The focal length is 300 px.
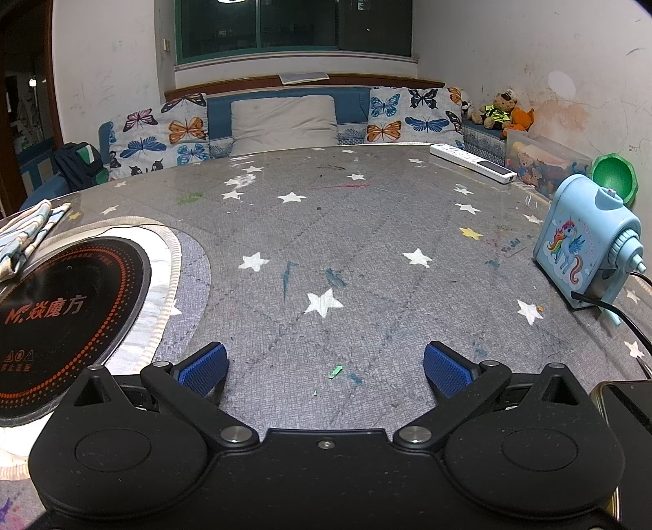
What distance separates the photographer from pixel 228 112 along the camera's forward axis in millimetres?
1518

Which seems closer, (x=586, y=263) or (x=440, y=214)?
(x=586, y=263)

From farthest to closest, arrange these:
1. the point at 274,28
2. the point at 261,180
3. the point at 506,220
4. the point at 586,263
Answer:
the point at 274,28 > the point at 261,180 > the point at 506,220 > the point at 586,263

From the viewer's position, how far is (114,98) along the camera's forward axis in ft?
4.49

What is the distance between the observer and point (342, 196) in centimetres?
32.2

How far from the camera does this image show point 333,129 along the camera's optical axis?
5.339ft

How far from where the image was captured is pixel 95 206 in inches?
13.39

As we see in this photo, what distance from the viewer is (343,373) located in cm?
14.8

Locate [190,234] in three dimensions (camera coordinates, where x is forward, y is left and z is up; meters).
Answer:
(0.263, 0.127, 0.034)

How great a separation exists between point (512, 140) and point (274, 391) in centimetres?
168.4

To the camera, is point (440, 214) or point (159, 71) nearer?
point (440, 214)

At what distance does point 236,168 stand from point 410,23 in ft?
9.80

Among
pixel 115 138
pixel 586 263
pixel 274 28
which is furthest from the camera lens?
pixel 274 28

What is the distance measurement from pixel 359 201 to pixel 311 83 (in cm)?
186.0

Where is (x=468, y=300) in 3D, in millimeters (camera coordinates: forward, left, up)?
(190, -96, -20)

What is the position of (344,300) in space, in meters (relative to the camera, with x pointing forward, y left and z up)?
(0.192, -0.011, -0.019)

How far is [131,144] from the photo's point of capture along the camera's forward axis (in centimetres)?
131.0

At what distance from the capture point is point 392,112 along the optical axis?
163.6 centimetres

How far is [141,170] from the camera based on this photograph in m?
1.33

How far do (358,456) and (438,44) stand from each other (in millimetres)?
2864

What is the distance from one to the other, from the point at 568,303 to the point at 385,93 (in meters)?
1.84

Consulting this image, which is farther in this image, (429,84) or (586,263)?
(429,84)

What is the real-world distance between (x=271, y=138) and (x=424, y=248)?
1504 mm
